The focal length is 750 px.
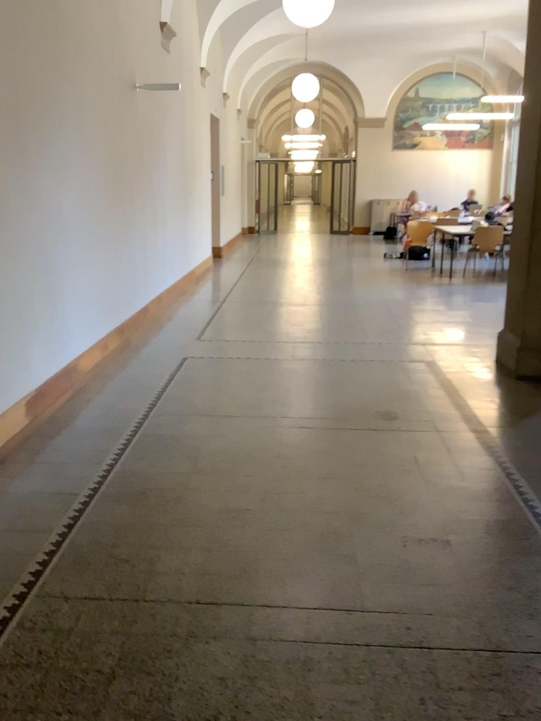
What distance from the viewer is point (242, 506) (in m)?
3.51

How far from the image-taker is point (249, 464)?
402cm

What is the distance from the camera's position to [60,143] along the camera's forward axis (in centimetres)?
480

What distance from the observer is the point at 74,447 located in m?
4.24

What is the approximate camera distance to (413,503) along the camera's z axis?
3584 millimetres

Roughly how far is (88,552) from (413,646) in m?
1.33

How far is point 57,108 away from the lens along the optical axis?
4.75 metres

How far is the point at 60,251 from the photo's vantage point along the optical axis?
4860 mm

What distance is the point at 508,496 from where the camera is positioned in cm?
370

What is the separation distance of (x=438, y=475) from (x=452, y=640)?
4.91 feet

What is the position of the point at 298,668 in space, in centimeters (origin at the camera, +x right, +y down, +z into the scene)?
(9, 96, 236)

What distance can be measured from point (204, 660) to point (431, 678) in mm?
705

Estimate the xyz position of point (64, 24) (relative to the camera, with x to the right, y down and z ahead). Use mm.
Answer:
(-1370, -2230, 4864)

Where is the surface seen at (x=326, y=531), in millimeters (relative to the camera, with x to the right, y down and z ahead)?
(243, 747, 3279)

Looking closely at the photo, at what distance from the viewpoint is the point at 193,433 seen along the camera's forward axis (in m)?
4.47

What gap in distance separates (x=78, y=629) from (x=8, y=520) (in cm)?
95
